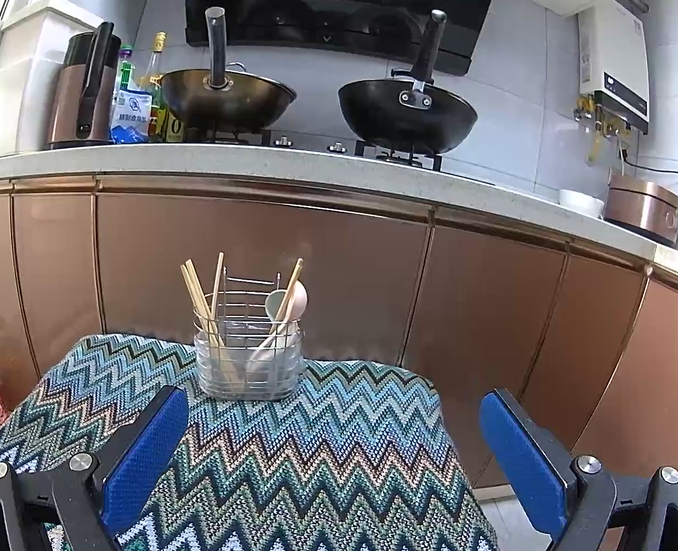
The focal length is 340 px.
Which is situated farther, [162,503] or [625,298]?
[625,298]

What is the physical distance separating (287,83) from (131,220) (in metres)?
0.71

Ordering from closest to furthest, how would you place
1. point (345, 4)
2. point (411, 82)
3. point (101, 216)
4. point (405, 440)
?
point (405, 440) < point (101, 216) < point (411, 82) < point (345, 4)

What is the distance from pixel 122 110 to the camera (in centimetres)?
61.8

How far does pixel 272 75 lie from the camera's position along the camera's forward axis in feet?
3.09

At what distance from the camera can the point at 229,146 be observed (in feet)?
1.52

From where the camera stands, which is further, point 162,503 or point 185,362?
point 185,362

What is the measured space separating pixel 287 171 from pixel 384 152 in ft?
1.24

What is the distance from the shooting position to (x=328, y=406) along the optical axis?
454 mm

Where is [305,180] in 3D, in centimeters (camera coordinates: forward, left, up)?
(48.6, 4.9, 13.8)

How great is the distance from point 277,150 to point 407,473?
463mm

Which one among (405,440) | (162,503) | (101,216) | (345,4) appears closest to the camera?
(162,503)

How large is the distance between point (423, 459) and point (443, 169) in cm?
91.3

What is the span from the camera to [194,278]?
41.8 cm

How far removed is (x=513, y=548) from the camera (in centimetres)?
60.0

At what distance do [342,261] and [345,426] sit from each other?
247 mm

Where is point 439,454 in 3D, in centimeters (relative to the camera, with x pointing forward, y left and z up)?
(38.3, -13.0, -22.6)

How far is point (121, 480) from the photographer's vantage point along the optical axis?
62 millimetres

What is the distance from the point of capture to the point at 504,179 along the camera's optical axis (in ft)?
3.50

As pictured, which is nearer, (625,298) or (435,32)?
(435,32)

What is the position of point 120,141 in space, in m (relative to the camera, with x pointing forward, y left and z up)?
(0.635, 0.503, 0.317)

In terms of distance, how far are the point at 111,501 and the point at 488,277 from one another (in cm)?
59.4

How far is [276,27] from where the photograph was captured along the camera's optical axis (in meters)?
0.83
